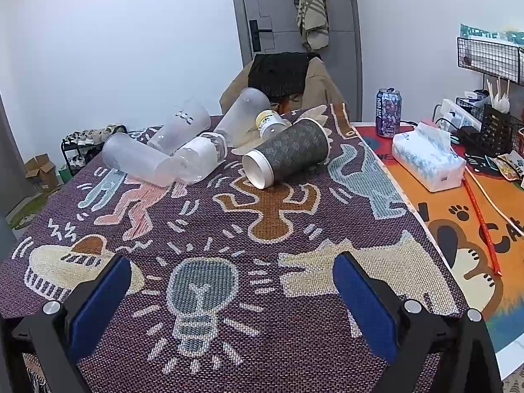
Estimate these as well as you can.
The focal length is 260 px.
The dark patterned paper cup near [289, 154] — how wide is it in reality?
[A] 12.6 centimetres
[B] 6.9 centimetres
B
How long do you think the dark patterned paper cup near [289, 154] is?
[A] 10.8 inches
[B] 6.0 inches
B
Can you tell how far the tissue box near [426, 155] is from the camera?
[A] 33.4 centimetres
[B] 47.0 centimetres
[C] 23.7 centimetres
A
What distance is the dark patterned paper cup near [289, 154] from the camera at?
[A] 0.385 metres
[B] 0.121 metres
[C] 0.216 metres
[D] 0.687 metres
A
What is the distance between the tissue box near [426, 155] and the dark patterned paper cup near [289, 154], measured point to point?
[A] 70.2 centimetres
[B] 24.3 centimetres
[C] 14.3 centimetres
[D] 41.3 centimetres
B
